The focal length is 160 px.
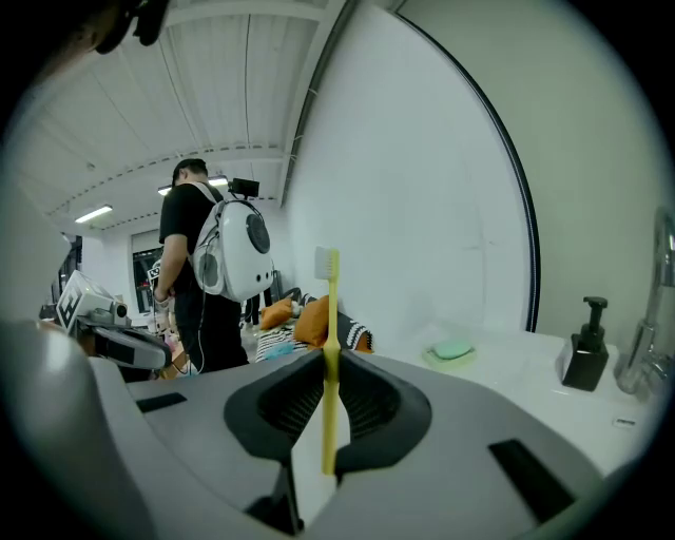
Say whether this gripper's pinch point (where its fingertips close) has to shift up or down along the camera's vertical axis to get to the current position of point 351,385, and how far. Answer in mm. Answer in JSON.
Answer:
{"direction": "down", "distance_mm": 20}

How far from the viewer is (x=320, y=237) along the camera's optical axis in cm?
141.7

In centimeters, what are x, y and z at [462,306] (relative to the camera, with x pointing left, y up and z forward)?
(-34.5, -9.0, 35.5)

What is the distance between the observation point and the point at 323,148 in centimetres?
110.4

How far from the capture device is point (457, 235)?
352 mm

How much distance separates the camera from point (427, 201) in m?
0.42

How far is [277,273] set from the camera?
3.59m

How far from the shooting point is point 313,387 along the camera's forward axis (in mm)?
93

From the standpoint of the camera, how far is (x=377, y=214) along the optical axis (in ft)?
2.13

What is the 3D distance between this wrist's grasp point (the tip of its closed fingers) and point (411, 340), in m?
0.37

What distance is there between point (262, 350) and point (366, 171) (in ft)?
4.60

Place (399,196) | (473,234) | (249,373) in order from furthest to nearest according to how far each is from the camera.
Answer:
(399,196), (473,234), (249,373)

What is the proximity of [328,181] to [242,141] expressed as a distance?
5.975 ft

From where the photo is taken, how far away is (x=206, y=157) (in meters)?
1.64

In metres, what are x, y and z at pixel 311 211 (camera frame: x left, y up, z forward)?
(0.227, 0.632, 1.572)

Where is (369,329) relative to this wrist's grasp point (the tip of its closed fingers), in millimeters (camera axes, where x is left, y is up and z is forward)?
(-199, -250, 706)

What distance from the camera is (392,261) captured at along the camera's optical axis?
0.60 meters

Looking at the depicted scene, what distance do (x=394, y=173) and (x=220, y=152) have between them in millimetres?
2631

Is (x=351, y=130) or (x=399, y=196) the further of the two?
(x=351, y=130)

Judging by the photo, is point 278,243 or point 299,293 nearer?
point 299,293

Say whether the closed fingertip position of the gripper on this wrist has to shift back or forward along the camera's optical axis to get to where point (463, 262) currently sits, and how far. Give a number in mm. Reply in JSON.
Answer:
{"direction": "forward", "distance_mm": 240}

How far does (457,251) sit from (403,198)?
26.3 centimetres

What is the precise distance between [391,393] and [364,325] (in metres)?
0.85

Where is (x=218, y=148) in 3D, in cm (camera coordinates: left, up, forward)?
(165.1, 179.6, 164.6)

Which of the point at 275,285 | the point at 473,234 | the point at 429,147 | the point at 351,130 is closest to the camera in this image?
the point at 473,234

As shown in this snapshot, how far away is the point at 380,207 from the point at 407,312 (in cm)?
43.5

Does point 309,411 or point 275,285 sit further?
point 275,285
